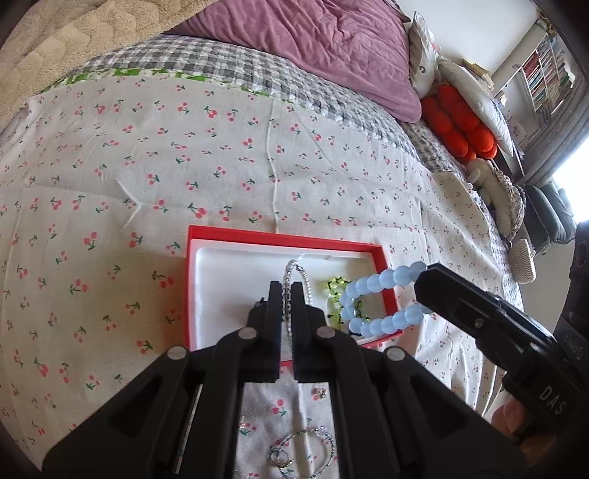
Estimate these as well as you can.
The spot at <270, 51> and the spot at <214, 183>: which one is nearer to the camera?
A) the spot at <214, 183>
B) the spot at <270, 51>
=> A)
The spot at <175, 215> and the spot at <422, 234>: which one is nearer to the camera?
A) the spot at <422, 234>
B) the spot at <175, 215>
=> B)
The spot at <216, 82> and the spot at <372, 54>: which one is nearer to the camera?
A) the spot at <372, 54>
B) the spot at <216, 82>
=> B)
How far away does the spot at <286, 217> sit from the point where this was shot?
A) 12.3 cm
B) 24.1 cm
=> B)
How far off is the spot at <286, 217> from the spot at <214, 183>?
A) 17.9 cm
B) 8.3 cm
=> B)
